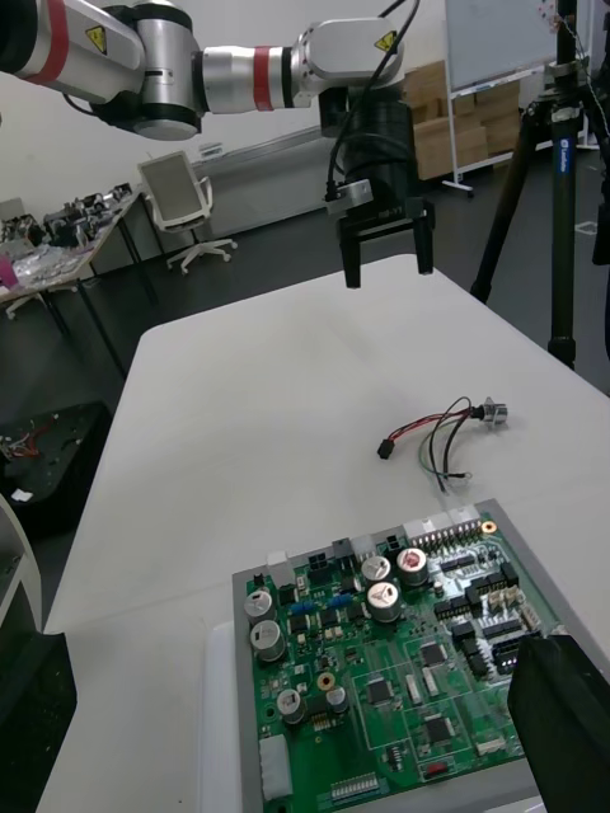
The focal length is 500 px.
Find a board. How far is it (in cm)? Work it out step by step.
Location: (439, 687)
Edge pixels: (254, 696), (558, 621)
Span in pixels = √((558 − 254)² + (696 − 621)²) = 313 px
Physical span ≈ 17.1 cm
Distance = focal length × physical span ÷ span in pixels = 500 × 17.1 ÷ 313 = 27.3 cm
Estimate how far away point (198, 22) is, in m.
4.15
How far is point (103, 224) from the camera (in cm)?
309.5
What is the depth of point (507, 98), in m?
4.35
